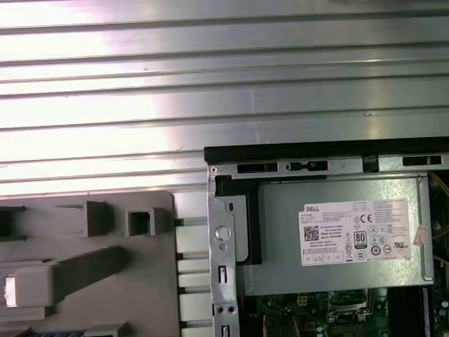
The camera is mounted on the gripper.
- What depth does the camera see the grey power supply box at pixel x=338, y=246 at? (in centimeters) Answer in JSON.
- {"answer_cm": 22.3}
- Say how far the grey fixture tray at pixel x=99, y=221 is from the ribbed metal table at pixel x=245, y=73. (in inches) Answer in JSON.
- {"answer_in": 9.5}
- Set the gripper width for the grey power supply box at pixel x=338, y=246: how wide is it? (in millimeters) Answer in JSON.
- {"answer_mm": 74}
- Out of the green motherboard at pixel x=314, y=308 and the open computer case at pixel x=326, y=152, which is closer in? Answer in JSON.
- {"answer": "open computer case"}
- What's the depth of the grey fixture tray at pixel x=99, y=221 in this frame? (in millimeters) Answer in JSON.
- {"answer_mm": 354}
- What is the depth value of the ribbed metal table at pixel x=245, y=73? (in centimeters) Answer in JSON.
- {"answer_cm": 38.7}
